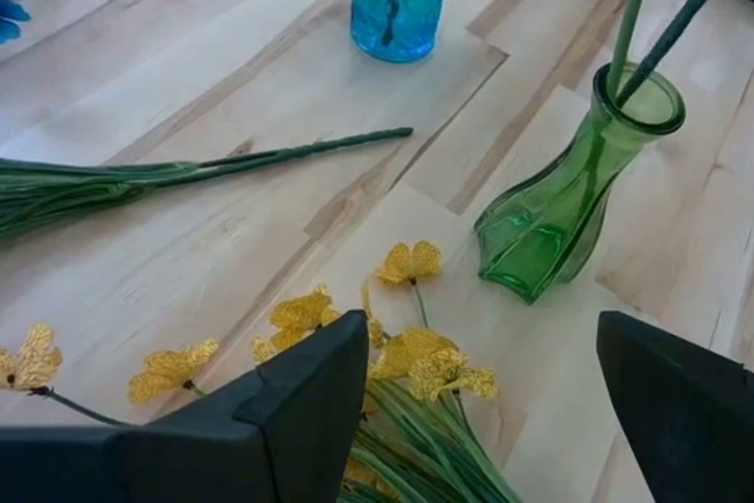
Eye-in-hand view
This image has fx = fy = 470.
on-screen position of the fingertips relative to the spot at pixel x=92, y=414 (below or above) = above
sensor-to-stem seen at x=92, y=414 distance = 19.2 cm
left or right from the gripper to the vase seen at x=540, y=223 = right
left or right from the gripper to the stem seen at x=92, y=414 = left
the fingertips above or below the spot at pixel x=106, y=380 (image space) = above
